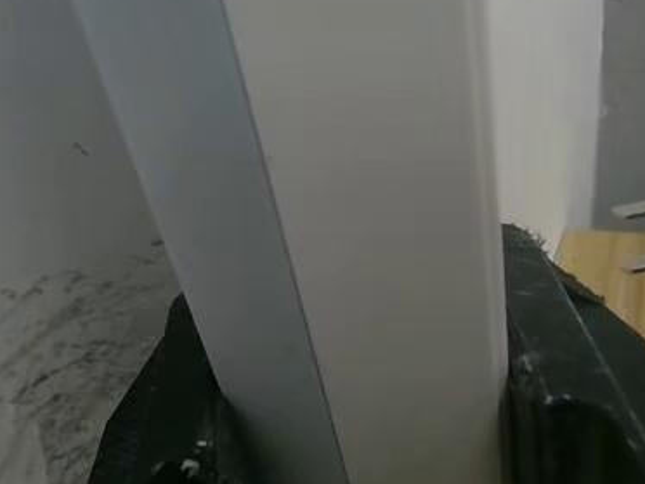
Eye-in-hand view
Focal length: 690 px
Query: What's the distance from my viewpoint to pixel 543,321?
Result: Approximately 2.7 inches
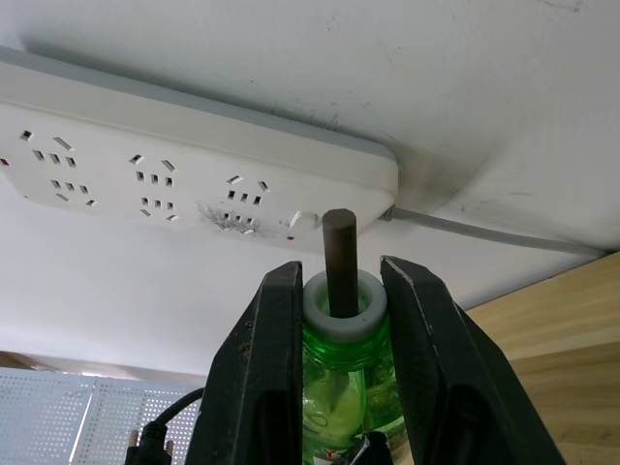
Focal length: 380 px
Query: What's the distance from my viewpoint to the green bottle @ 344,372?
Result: Approximately 3.5 inches
